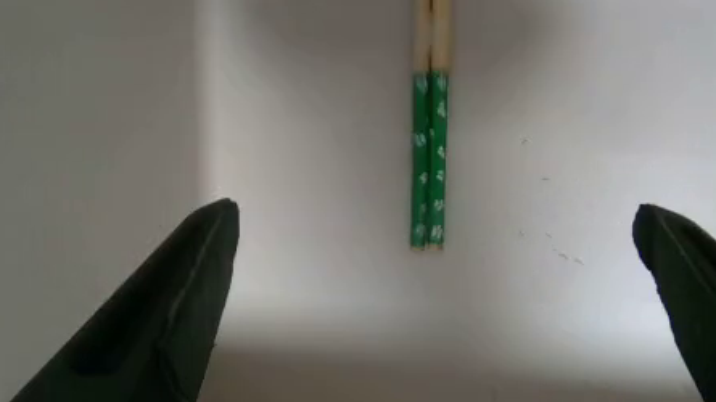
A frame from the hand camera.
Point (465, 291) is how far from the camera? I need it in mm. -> 234 mm
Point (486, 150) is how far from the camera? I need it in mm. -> 224 mm
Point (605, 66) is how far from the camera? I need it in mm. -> 211 mm
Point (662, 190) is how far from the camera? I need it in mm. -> 214 mm
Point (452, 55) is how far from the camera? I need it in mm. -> 218 mm
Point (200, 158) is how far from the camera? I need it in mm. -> 227 mm
